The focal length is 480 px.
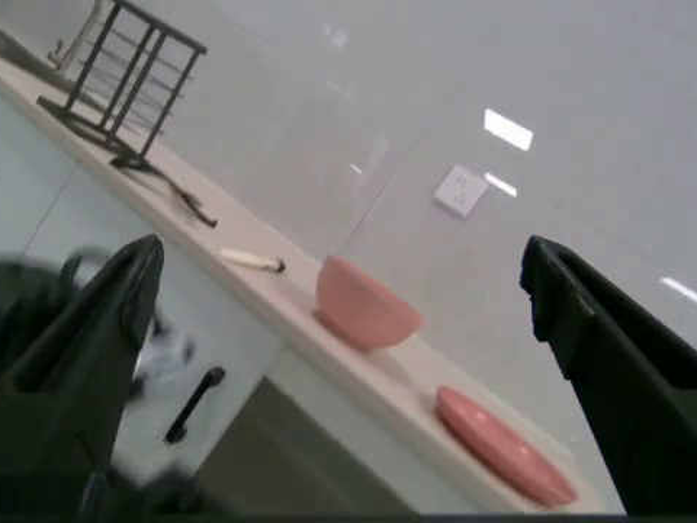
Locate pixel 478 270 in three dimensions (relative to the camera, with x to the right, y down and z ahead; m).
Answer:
(0.275, 0.020, 1.040)

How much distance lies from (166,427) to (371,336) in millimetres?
253

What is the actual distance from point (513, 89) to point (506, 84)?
0.76 inches

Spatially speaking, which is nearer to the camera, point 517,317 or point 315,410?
point 315,410

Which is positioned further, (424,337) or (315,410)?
(424,337)

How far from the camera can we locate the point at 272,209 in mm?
1197

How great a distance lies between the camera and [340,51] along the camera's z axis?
1.21m

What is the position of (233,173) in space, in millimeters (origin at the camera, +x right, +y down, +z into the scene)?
(-309, -234, 1245)

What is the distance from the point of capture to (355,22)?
1.21 meters

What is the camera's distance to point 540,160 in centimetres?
103.6

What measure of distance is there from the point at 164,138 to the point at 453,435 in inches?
46.37

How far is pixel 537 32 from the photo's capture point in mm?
1072

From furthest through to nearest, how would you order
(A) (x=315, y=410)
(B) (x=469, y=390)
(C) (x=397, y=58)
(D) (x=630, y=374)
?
(C) (x=397, y=58)
(B) (x=469, y=390)
(A) (x=315, y=410)
(D) (x=630, y=374)

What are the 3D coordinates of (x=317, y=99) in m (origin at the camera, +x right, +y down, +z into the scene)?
(-0.082, -0.414, 1.210)

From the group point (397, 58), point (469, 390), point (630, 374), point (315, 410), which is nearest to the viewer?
point (630, 374)

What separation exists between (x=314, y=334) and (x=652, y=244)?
78.7 centimetres

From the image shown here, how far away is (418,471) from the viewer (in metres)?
0.43

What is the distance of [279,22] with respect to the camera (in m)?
1.28

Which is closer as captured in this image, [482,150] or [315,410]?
[315,410]

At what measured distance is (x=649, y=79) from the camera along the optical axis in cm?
99.6

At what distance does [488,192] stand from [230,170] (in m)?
0.66

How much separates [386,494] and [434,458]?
0.209 feet

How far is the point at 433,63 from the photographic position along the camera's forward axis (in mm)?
1135
